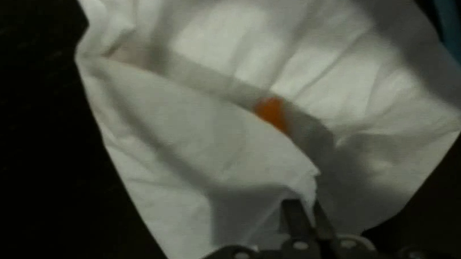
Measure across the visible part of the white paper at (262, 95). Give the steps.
Actual size ≈ 13.7 cm
Endpoints: (101, 129), (449, 56)
Apparent size = √((449 − 101)² + (129 − 56)²) = 356 px
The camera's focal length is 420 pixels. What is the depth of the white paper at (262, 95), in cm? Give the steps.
Depth = focal length × actual size ÷ apparent size = 420 × 13.7 ÷ 356 = 16.2 cm
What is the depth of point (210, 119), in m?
0.159
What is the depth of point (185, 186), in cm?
17.4
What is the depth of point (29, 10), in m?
0.134
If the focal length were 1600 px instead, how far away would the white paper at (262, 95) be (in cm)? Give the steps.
Depth = focal length × actual size ÷ apparent size = 1600 × 13.7 ÷ 356 = 61.6 cm
